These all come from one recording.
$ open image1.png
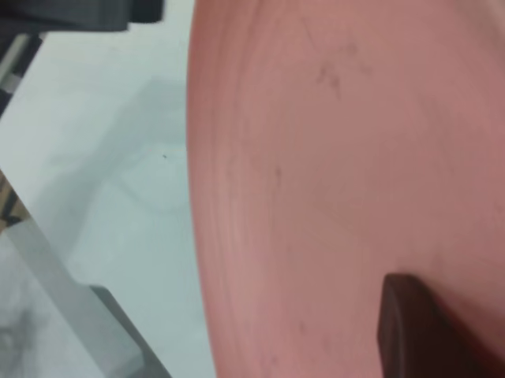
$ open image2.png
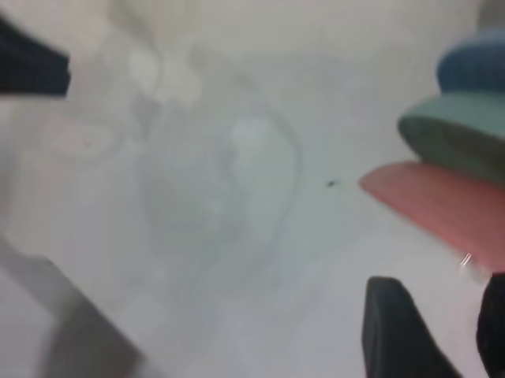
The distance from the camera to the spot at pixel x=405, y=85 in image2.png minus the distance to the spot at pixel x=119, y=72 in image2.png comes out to -156 millimeters.
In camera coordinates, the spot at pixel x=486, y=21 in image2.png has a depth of 365 millimeters.
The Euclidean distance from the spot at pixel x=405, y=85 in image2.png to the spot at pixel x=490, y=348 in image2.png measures 301 millimeters.
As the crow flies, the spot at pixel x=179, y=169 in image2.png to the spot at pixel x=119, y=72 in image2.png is 148 millimeters.
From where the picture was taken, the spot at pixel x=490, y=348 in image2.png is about 121 millimeters away.
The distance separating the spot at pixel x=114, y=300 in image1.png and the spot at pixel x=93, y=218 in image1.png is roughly 108 millimeters.
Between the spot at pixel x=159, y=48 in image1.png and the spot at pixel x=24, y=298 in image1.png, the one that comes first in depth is the spot at pixel x=159, y=48 in image1.png.
